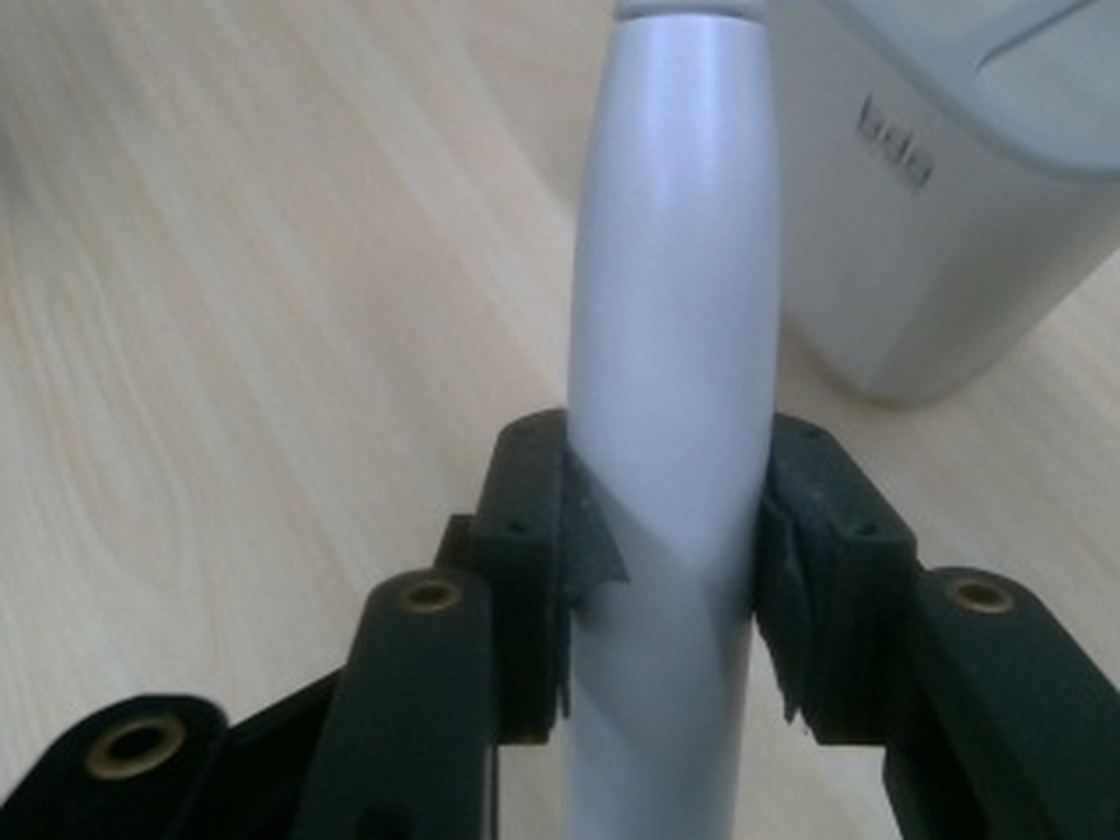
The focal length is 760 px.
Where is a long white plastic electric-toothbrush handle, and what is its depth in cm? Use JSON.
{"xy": [677, 222], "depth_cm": 8.2}
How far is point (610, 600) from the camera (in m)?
0.092
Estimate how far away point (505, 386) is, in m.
0.243
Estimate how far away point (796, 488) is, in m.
0.086
